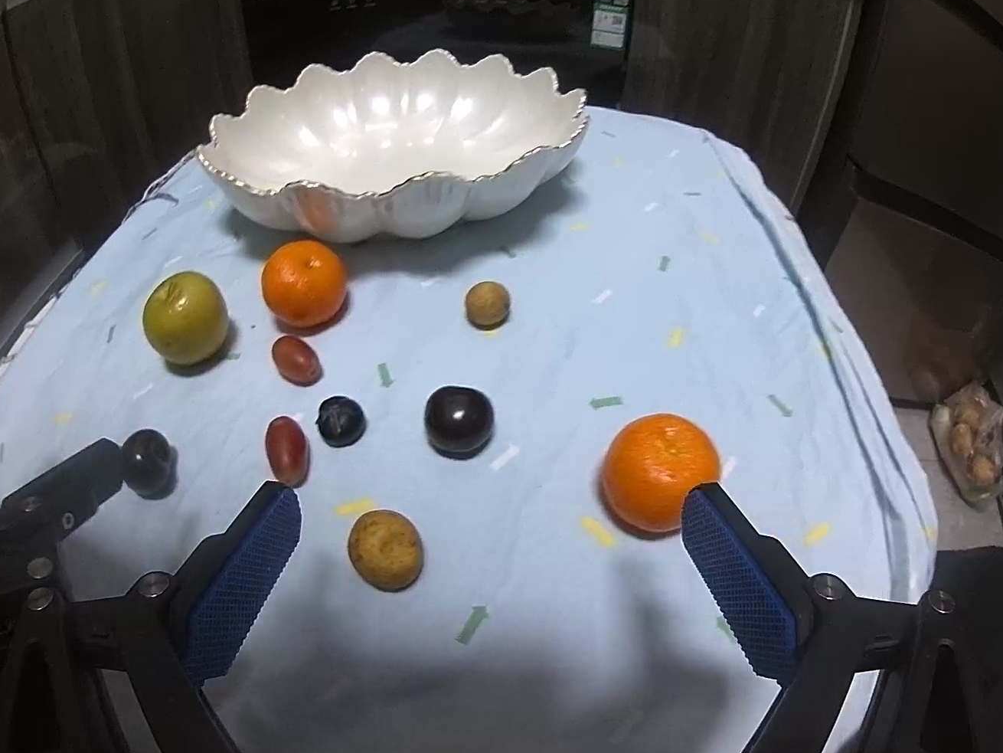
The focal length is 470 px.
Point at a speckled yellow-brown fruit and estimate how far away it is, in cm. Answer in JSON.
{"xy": [485, 299], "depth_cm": 22.8}
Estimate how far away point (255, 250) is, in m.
0.280
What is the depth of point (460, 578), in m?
0.150
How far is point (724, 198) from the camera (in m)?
0.331
